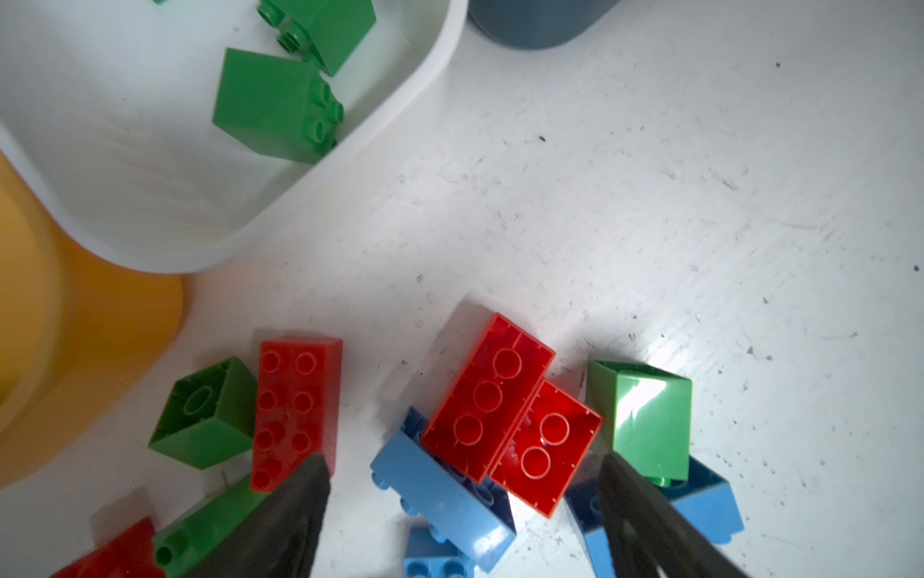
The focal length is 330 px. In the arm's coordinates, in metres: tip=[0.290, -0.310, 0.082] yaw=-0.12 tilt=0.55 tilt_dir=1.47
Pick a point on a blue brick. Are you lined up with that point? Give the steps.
Blue brick: pixel (445, 495)
Spot straight below the gripper: (458, 414)
Offset right in the picture ~ -0.006 m
Offset up in the picture ~ -0.028 m
Picture right, in the arm's axes = (cos(yaw), sin(yaw)) = (cos(-0.12), sin(-0.12)) = (0.993, -0.120)
Picture up, in the arm's axes = (-sin(yaw), cos(yaw)) = (0.120, 0.993)
Move = offset right * picture right + offset up * picture up = -0.006 * (0.993, -0.120) + (-0.028) * (0.120, 0.993) = (-0.009, -0.027) m
New position = tip + move = (0.290, -0.310) + (-0.009, -0.027) = (0.281, -0.337) m
Length of the move = sqrt((-0.009)**2 + (-0.027)**2) = 0.028 m
Lined up (within 0.02 m)? 0.028 >= 0.02, so no
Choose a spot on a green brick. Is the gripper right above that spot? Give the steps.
Green brick: pixel (645, 415)
Spot straight below the gripper: (458, 414)
Offset right in the picture ~ 0.077 m
Offset up in the picture ~ 0.001 m
Picture right, in the arm's axes = (cos(yaw), sin(yaw)) = (cos(-0.12), sin(-0.12)) = (0.993, -0.120)
Picture up, in the arm's axes = (-sin(yaw), cos(yaw)) = (0.120, 0.993)
Move = offset right * picture right + offset up * picture up = 0.077 * (0.993, -0.120) + 0.001 * (0.120, 0.993) = (0.077, -0.008) m
New position = tip + move = (0.290, -0.310) + (0.077, -0.008) = (0.367, -0.318) m
Length of the move = sqrt(0.077**2 + (-0.008)**2) = 0.077 m
Lined up (within 0.02 m)? 0.077 >= 0.02, so no
